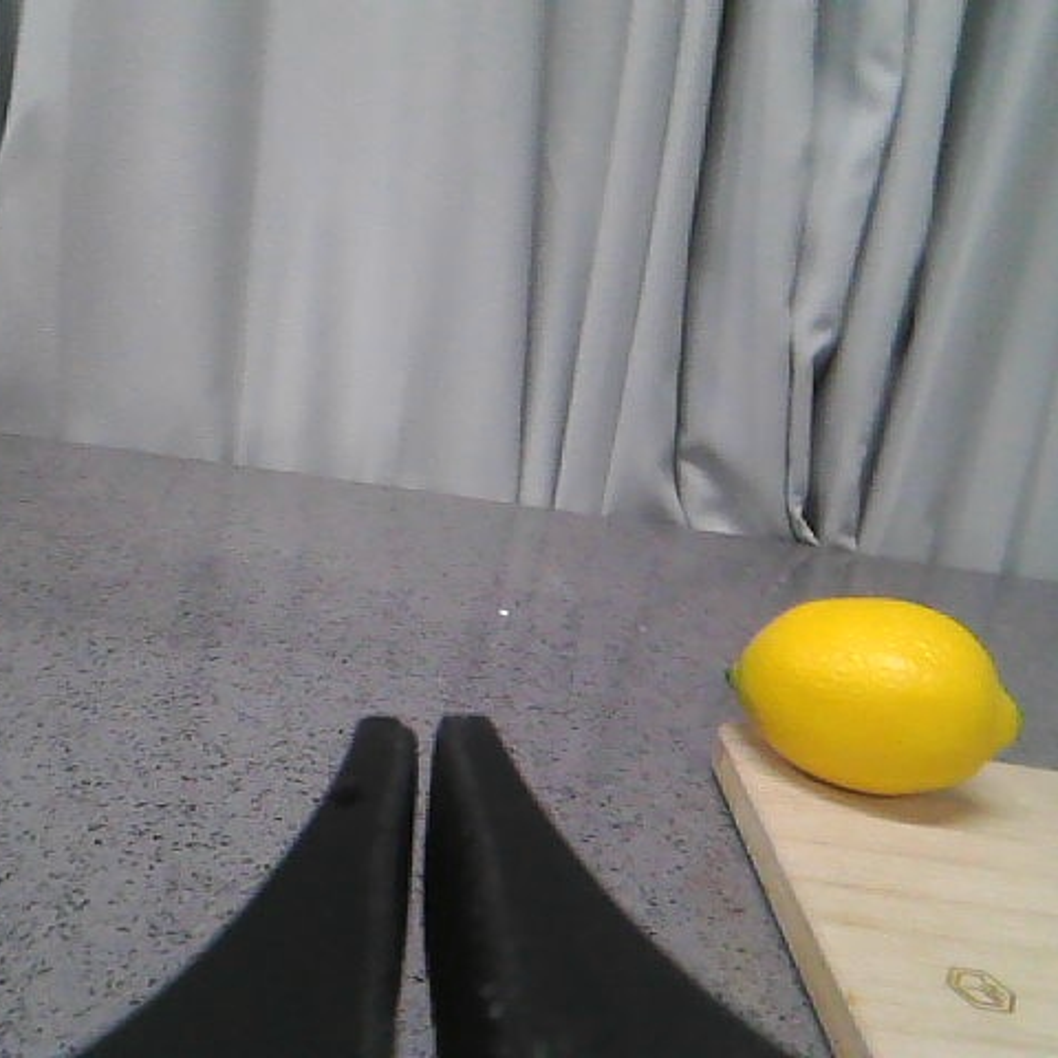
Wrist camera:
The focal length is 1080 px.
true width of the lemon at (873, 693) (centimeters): 7.4
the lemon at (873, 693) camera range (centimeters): 35.7
